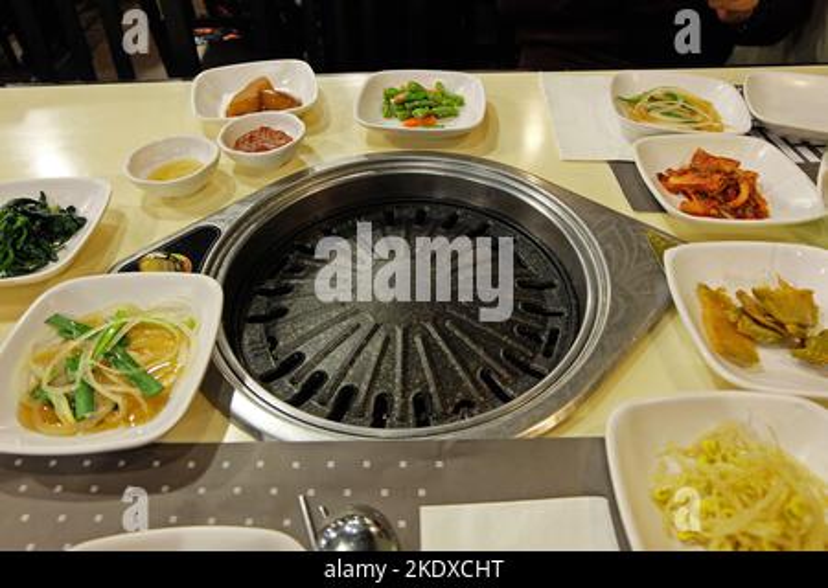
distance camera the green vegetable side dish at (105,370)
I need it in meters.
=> Roughly 0.531 meters from the viewpoint.
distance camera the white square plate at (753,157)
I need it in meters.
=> Roughly 0.702 meters from the viewpoint.
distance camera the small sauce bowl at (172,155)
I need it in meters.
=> Roughly 0.727 meters from the viewpoint.
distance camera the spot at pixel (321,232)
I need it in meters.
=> Roughly 0.731 meters from the viewpoint.
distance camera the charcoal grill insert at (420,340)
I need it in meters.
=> Roughly 0.625 meters from the viewpoint.
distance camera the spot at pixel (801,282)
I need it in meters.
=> Roughly 0.589 meters from the viewpoint.
